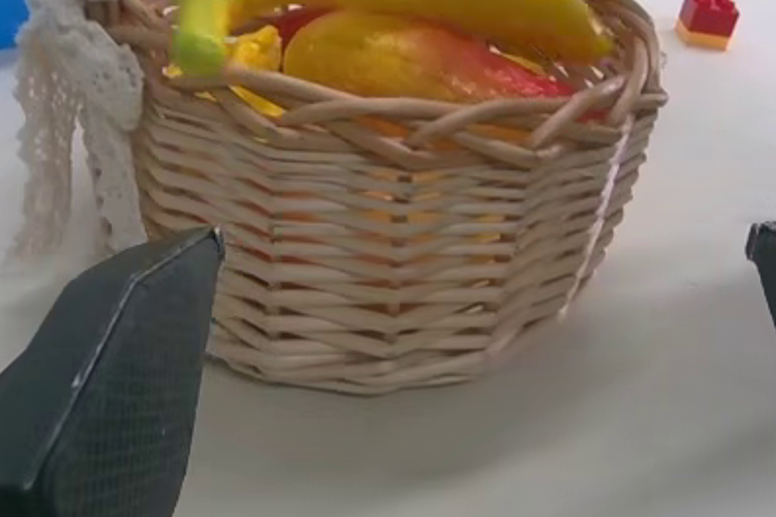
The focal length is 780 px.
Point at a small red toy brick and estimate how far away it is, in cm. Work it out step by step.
Pixel: (706, 16)
Opposite edges: (678, 12), (735, 26)
Apparent size = √((735 − 678)² + (26 − 12)²) = 59 px
Physical size ≈ 4.1 cm
Depth = focal length × physical size ÷ apparent size = 780 × 4.1 ÷ 59 = 54.2 cm
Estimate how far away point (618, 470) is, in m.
0.234
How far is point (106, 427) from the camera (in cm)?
6.5
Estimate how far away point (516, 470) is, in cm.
23.0
